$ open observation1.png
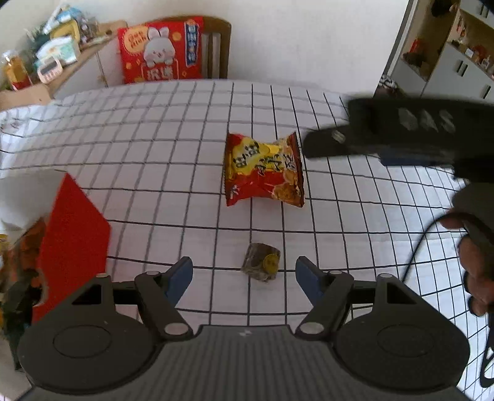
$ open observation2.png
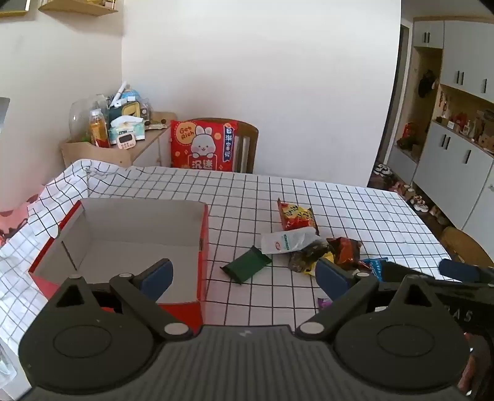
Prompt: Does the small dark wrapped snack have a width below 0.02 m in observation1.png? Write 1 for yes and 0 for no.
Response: 0

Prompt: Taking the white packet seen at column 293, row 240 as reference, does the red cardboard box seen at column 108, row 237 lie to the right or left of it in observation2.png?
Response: left

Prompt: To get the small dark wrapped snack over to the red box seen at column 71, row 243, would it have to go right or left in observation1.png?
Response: left

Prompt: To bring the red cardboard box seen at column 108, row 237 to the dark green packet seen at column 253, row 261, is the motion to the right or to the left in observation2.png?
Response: right

